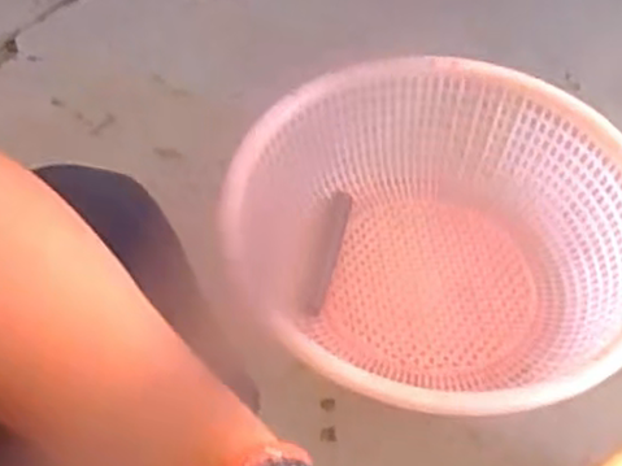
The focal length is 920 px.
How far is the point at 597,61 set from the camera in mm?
1163

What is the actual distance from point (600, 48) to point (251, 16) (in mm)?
453

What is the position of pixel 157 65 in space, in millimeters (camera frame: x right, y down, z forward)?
(-195, -213, 1162)

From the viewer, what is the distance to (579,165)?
3.094 feet

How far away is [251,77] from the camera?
114.9cm

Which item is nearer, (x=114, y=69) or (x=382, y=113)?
(x=382, y=113)

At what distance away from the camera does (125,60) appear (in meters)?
1.18

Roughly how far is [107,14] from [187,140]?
238mm

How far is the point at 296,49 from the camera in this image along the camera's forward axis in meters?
1.17

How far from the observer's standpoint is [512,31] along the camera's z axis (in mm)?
1194

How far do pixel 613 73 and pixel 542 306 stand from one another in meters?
0.38

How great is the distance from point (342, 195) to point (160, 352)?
2.279ft

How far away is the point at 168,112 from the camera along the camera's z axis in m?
1.14

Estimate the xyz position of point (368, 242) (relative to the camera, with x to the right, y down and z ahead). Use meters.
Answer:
(0.060, 0.010, 0.976)

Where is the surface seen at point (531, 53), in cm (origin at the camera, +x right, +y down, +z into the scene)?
(28.1, -22.8, 117.8)

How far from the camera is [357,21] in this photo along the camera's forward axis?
3.937ft

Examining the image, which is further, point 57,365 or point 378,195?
point 378,195

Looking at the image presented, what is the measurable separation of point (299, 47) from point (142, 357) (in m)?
0.92

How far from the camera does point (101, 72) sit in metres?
1.16

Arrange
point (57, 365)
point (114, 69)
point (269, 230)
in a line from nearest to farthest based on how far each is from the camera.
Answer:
point (57, 365) → point (269, 230) → point (114, 69)

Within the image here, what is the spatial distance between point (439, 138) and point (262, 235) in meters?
0.23

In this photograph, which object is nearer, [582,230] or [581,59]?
[582,230]

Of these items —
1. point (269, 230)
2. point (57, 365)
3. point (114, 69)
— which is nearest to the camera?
point (57, 365)
